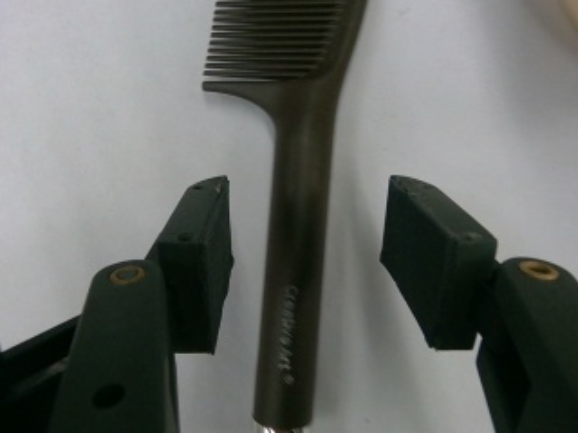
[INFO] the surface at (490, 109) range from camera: 13cm
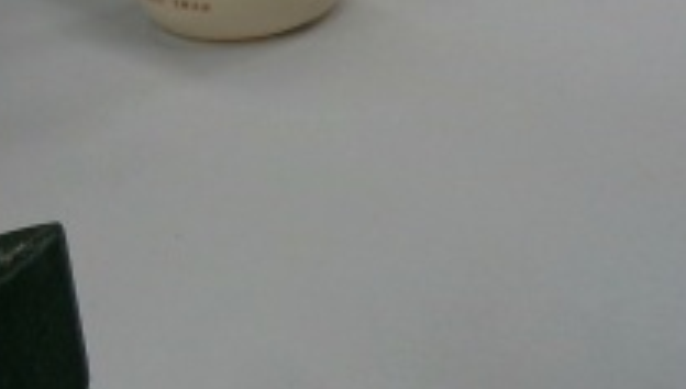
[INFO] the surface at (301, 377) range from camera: 18cm
